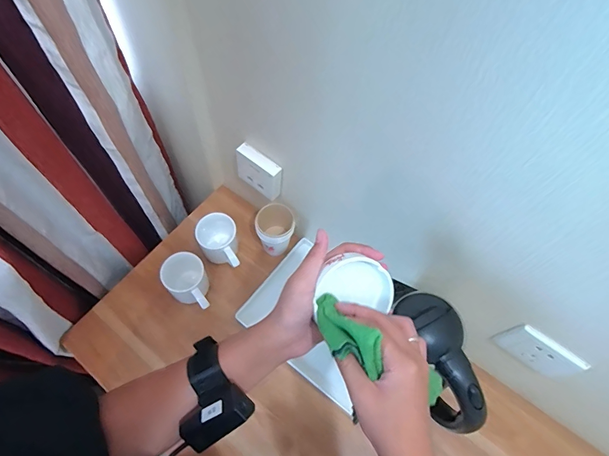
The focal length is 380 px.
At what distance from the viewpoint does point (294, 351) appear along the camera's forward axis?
15.25 inches

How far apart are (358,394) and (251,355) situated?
11.0 cm

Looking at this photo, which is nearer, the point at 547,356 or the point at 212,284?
the point at 547,356

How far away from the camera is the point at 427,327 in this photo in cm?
50.0

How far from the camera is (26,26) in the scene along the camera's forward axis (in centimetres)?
41.4

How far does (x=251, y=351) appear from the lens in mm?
372

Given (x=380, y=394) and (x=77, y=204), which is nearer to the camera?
(x=380, y=394)

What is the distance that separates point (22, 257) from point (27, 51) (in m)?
0.279

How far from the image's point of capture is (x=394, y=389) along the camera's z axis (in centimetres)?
31.1

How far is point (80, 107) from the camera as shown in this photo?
510 mm

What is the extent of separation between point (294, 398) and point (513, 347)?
35.3cm

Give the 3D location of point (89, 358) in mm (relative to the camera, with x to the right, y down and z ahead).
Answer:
(-405, 246, 689)

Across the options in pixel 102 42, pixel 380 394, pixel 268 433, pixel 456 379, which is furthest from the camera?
pixel 268 433

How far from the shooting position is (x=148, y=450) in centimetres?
35.7

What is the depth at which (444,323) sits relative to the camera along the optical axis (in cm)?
50.4

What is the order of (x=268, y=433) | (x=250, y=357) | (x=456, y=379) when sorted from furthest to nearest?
(x=268, y=433) → (x=456, y=379) → (x=250, y=357)

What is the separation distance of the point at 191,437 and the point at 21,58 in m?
0.483

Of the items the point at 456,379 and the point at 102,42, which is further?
the point at 102,42

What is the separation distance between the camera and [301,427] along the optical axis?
0.645 m

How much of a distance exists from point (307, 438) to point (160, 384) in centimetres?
35.2

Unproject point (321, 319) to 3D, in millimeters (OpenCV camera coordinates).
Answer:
(15, 85, 358)

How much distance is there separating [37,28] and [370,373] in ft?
1.651

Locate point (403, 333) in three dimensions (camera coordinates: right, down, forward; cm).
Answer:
(8.7, 9.5, 35.3)
